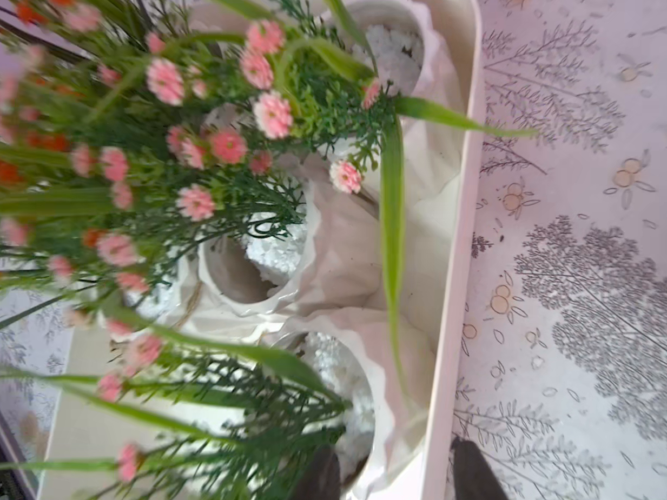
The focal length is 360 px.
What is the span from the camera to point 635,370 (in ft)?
0.549

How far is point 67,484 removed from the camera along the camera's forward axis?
0.277 meters

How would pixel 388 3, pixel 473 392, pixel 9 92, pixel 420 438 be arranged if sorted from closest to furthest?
pixel 9 92, pixel 420 438, pixel 388 3, pixel 473 392

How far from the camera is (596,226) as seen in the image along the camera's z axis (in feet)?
0.613

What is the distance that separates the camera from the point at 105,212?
146 mm

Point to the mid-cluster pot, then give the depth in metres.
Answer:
(246, 280), 0.230 metres

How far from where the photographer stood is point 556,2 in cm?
21.8

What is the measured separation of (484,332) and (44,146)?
0.215 meters

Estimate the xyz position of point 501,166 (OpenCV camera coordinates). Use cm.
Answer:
(10.8, -5.0, 21.9)

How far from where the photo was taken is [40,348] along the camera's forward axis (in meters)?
0.439

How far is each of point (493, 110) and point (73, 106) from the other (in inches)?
8.44

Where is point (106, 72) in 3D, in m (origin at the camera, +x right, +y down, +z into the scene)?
(-0.080, -0.059, 0.148)

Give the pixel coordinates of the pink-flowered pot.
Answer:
(363, 392)

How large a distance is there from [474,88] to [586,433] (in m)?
0.177

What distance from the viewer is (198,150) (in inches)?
5.20

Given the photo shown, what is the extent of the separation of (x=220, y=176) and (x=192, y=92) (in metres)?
0.025

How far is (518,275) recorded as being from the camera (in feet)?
0.671

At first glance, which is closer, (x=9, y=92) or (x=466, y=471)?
(x=466, y=471)

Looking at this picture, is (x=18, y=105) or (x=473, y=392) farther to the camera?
(x=473, y=392)
